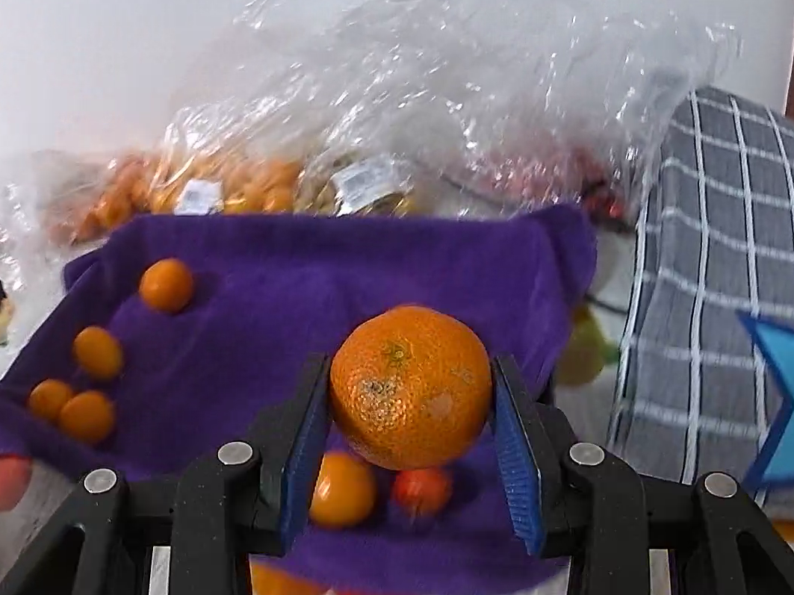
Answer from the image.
Is the big mandarin at (411,382) sitting left or right of the purple cloth at (283,288) in the photo?

right

quick depth q: does the purple cloth at (283,288) need to go farther from the cam or closer to the cam to get to the big mandarin at (411,382)?

closer

Is the big mandarin at (411,382) wider than 0.6 inches in width? Write 1 for yes and 0 for no.

1

